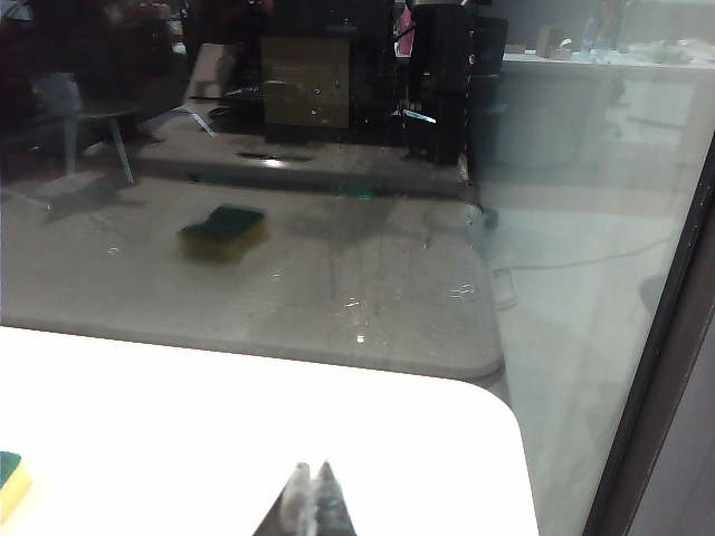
Say the depth of the sponge seen at 11,484. Answer: around 29.6 centimeters
Verify: pixel 140,414 has smaller depth from the camera than pixel 221,487. Answer yes or no. Answer: no
Compute the depth of pixel 167,455 in camera coordinates. Answer: around 34.0 centimeters
